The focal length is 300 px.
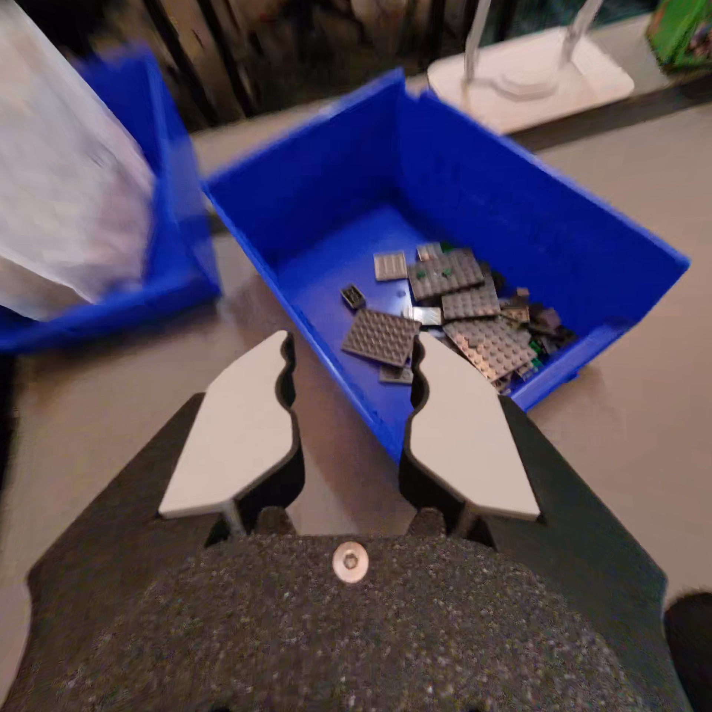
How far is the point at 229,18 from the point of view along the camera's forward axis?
197.7cm

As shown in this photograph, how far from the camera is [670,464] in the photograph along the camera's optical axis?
232 mm

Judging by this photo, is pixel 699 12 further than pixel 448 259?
Yes

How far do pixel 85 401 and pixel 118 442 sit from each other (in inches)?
2.46

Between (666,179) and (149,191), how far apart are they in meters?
0.585

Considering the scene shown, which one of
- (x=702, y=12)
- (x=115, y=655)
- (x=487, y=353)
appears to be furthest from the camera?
(x=702, y=12)

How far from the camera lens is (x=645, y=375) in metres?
0.257

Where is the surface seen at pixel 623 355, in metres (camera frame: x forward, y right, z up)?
(0.265, 0.237, 0.000)

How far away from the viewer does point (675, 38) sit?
0.367 m

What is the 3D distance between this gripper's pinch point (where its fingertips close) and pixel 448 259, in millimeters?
201

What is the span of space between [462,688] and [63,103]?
405 millimetres

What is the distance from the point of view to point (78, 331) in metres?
0.287

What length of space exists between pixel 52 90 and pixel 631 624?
0.416 metres

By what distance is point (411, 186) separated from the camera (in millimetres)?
333

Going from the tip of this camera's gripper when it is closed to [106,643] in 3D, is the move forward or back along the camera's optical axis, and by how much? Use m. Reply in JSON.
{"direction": "back", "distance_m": 0.103}

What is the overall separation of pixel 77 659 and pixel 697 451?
363mm

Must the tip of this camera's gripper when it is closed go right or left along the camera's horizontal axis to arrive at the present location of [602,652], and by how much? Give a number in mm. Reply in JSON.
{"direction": "right", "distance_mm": 35}

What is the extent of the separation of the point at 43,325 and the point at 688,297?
0.591m

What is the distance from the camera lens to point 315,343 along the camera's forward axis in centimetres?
18.7

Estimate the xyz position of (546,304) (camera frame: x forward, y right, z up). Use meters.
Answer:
(0.272, 0.173, 0.047)

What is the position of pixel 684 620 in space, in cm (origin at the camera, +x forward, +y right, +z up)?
(19.3, 21.2, -17.1)

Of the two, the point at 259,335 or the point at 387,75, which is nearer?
the point at 259,335

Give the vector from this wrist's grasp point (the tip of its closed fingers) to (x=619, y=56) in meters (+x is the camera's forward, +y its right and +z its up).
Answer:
(0.261, 0.358, 0.397)

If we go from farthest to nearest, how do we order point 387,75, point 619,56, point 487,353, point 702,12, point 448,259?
1. point 387,75
2. point 619,56
3. point 702,12
4. point 448,259
5. point 487,353

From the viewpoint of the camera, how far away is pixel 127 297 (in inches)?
10.78

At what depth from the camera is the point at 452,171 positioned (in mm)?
279

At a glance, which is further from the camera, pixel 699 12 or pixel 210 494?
pixel 699 12
